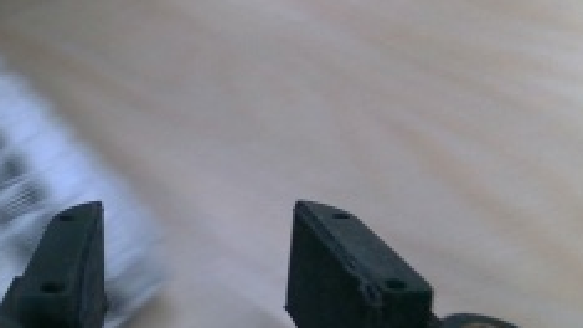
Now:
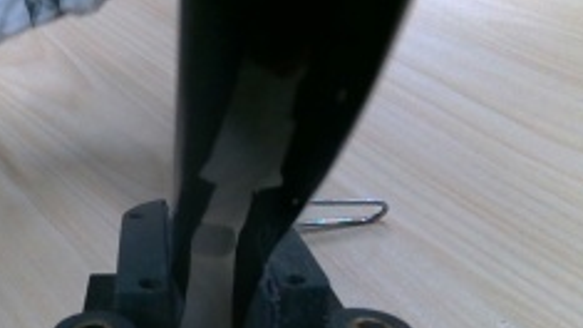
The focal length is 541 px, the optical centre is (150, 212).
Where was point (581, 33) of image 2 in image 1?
out of view
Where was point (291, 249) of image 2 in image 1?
on the gripper
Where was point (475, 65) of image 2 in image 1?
out of view
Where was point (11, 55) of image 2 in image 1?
out of view
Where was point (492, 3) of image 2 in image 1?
out of view
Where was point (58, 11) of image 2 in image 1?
out of view
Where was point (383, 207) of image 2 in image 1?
out of view
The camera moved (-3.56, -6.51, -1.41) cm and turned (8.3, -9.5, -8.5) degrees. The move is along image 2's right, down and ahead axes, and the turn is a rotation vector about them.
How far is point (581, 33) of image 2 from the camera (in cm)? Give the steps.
In image 1: out of view, so can't triangulate
Estimated depth ≈ 25.4 cm
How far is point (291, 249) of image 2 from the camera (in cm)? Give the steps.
In image 1: it moves with the camera, so can't triangulate
Estimated depth ≈ 8.6 cm
